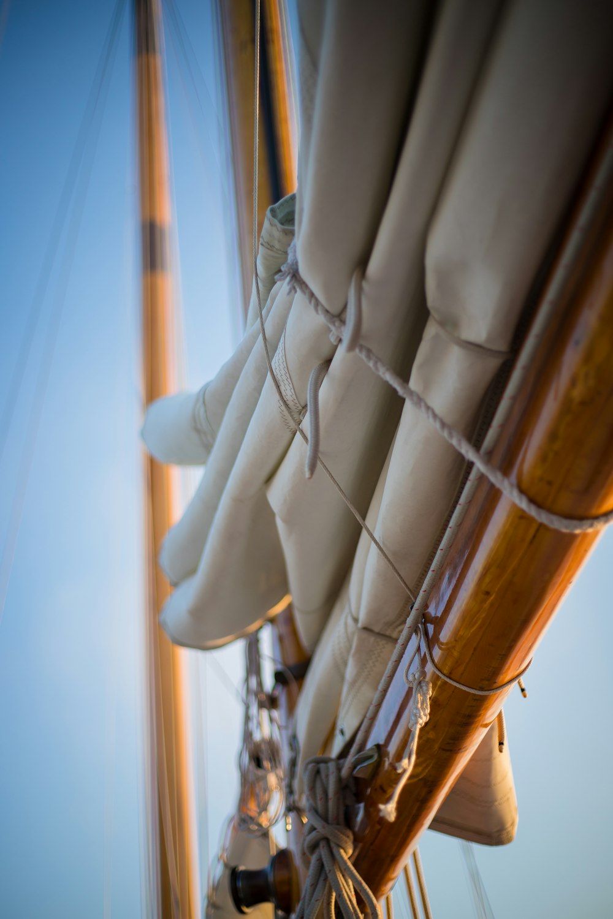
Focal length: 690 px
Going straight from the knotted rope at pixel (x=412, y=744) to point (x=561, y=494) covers 0.44m.
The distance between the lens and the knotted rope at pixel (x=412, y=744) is 0.91m.
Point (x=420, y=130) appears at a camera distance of 0.67m.
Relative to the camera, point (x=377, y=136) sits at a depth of 0.69m.
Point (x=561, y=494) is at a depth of 0.66m.
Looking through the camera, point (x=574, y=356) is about 0.62m away.
